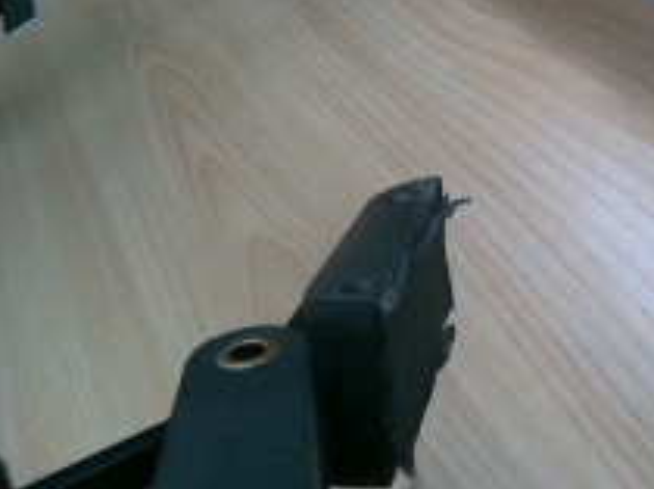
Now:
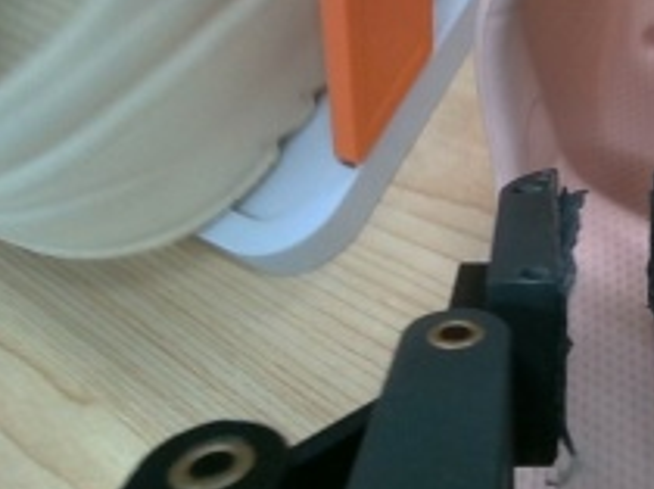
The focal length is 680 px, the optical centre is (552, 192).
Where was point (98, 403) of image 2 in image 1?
out of view
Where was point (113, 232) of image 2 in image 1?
out of view
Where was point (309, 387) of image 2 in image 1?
out of view
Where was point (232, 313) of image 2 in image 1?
out of view
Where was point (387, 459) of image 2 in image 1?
on the gripper
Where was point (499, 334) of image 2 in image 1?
on the gripper
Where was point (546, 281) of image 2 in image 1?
on the gripper
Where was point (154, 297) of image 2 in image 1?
out of view
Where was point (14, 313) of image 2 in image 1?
out of view
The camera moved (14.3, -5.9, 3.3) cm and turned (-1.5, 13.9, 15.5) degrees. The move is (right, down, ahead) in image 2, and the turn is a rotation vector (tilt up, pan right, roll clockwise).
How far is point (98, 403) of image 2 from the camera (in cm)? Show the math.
Same point in image 1: out of view, so can't triangulate
Depth by eye: about 16.8 cm
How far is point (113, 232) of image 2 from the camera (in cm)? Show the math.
Same point in image 1: out of view, so can't triangulate
Depth by eye: about 15.3 cm
